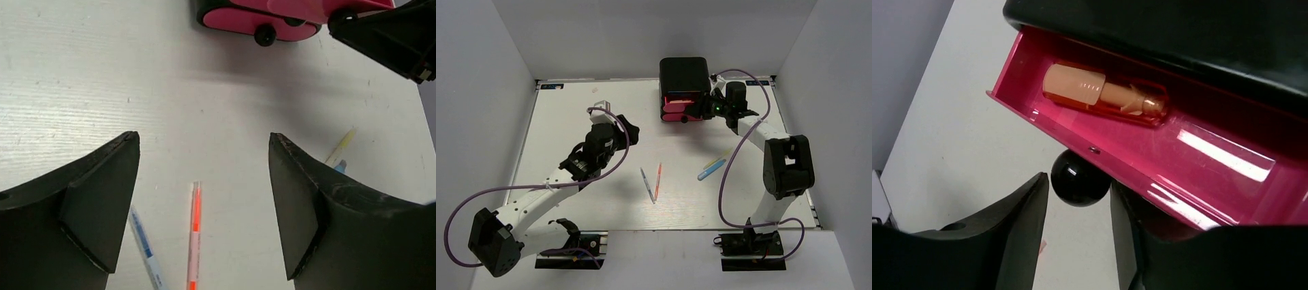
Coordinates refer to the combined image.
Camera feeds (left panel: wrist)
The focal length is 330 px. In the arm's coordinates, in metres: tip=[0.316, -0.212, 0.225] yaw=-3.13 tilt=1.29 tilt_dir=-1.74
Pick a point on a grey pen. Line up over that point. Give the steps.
Grey pen: pixel (147, 254)
Spot straight below the gripper: (96, 184)
Gap right in the picture ≈ 0.055 m
Gap up in the picture ≈ -0.065 m
Picture right, in the arm's axes = (cos(yaw), sin(yaw)) = (cos(-3.13), sin(-3.13)) = (-1.000, -0.012)
Picture up, in the arm's axes = (-sin(yaw), cos(yaw)) = (0.012, -1.000)
Move = gap right × picture right + gap up × picture up = 0.055 × (-1.000, -0.012) + (-0.065) × (0.012, -1.000) = (-0.056, 0.064) m
New position = tip + move = (0.316, -0.212) + (-0.056, 0.064) = (0.260, -0.148) m
Distance to move = √((-0.056)² + 0.064²) = 0.085 m
Lined up already (within 0.02 m)? 0.085 ≥ 0.02, so no
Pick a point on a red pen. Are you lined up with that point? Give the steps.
Red pen: pixel (194, 241)
Spot straight below the gripper: (96, 184)
Gap right in the picture ≈ 0.106 m
Gap up in the picture ≈ -0.054 m
Picture right, in the arm's axes = (cos(yaw), sin(yaw)) = (cos(-3.13), sin(-3.13)) = (-1.000, -0.012)
Picture up, in the arm's axes = (-sin(yaw), cos(yaw)) = (0.012, -1.000)
Move = gap right × picture right + gap up × picture up = 0.106 × (-1.000, -0.012) + (-0.054) × (0.012, -1.000) = (-0.107, 0.053) m
New position = tip + move = (0.316, -0.212) + (-0.107, 0.053) = (0.209, -0.159) m
Distance to move = √((-0.107)² + 0.053²) = 0.119 m
Lined up (within 0.02 m)? 0.119 ≥ 0.02, so no
